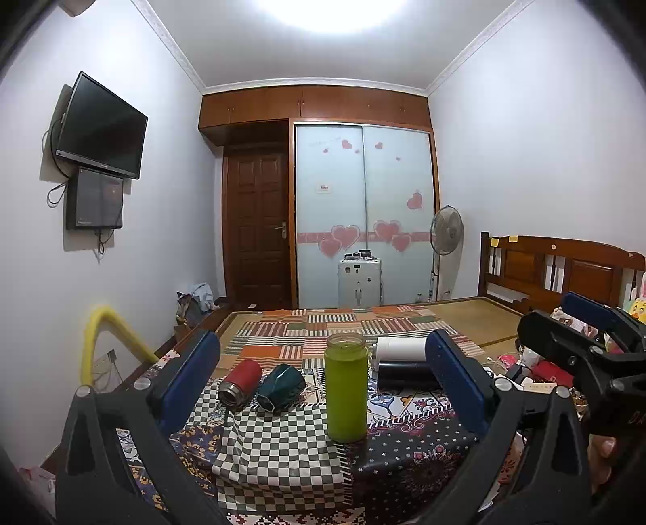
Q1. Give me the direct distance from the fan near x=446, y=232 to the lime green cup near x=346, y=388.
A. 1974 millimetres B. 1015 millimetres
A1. A. 1974 millimetres

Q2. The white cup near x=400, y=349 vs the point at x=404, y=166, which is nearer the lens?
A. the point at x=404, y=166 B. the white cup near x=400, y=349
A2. B. the white cup near x=400, y=349

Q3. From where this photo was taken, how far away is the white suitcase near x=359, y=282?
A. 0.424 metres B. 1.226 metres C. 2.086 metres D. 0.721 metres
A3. C. 2.086 metres

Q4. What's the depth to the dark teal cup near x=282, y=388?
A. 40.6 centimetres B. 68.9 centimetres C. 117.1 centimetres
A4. A. 40.6 centimetres

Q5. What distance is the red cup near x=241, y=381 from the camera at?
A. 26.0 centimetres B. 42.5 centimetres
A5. B. 42.5 centimetres

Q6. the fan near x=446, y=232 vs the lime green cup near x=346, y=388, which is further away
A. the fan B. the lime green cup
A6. A. the fan

